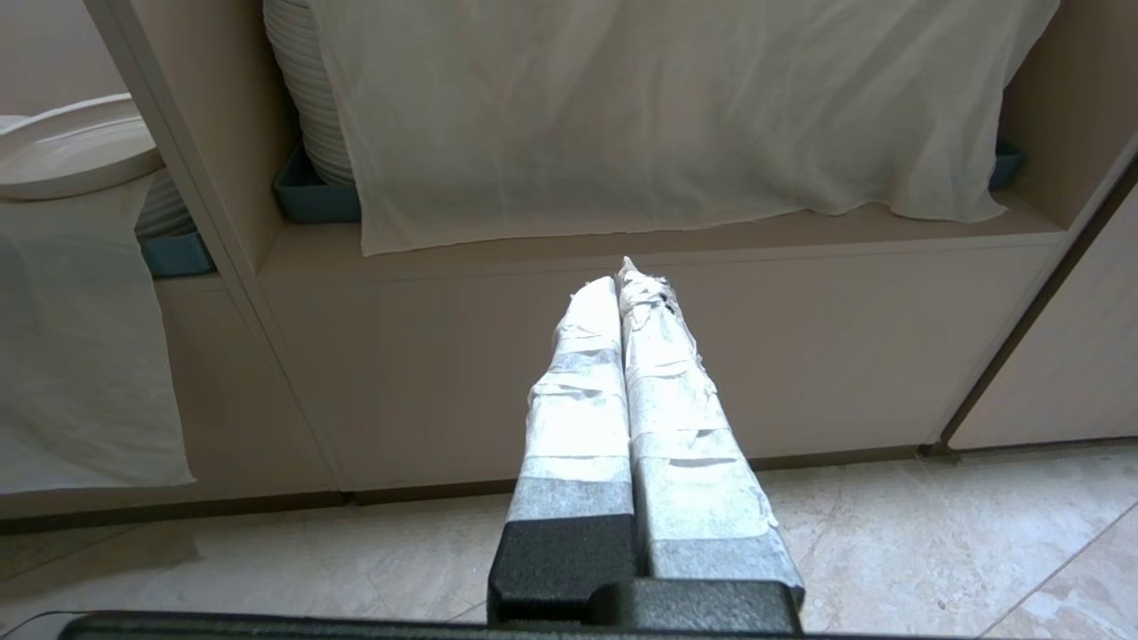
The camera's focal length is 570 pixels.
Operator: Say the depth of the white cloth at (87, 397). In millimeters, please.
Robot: 564 millimetres
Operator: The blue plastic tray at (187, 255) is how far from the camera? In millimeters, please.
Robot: 518 millimetres
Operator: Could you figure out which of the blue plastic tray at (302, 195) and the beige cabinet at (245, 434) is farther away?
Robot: The beige cabinet
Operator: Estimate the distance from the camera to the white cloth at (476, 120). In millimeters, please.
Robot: 544 millimetres
